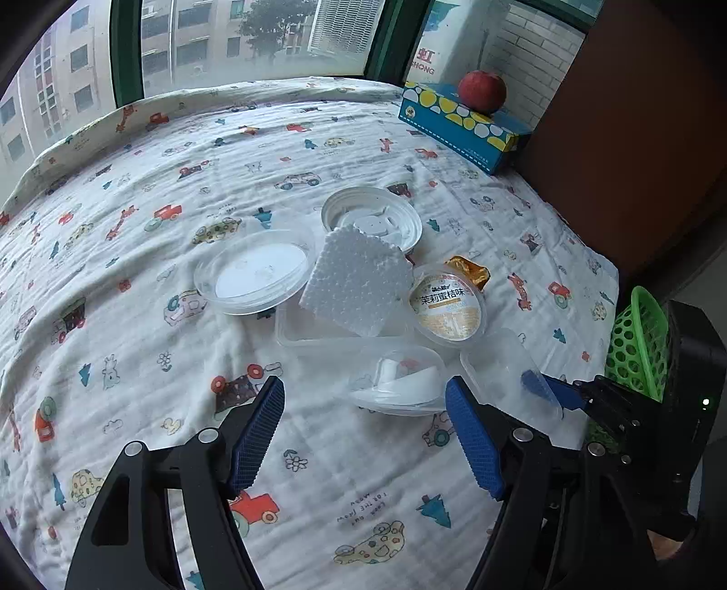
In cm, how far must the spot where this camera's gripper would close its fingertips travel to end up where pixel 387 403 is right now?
1.7

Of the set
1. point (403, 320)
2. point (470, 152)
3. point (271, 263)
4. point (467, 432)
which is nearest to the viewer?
point (467, 432)

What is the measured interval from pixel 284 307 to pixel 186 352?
0.083 meters

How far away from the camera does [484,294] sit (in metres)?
0.257

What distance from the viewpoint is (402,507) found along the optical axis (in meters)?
0.148

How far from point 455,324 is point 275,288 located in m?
0.130

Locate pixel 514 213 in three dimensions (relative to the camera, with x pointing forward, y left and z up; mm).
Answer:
(356, -226, 143)

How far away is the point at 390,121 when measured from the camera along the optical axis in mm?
438

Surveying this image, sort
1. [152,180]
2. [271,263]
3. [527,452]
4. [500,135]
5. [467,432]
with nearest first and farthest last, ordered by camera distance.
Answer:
[527,452] → [467,432] → [271,263] → [152,180] → [500,135]

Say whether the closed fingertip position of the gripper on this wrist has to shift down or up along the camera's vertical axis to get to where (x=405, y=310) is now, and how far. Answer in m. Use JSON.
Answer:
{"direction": "up", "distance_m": 0.034}

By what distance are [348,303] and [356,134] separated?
339 millimetres

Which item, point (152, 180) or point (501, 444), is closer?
point (501, 444)

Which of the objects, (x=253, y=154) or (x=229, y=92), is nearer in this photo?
(x=253, y=154)

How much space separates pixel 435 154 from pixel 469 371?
35.3cm

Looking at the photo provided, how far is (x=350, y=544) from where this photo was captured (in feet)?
0.422

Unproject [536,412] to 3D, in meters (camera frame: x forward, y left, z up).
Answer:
(0.195, -0.149, -0.089)

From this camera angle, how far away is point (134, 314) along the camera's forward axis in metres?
0.173

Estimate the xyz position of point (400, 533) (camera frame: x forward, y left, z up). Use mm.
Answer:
(136, -24, -145)

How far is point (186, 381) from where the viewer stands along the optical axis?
0.162 metres

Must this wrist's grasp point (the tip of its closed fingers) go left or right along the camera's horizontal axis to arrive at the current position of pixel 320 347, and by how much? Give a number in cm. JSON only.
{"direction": "left", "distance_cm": 3.0}

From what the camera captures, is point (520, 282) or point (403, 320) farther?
point (520, 282)

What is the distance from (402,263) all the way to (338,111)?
422 millimetres

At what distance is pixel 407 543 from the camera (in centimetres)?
13.2

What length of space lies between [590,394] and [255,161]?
417 mm

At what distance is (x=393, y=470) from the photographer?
0.161 m

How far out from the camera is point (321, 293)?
0.173m

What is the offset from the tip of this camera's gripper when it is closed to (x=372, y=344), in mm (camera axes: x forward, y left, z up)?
(62, -7, 10)
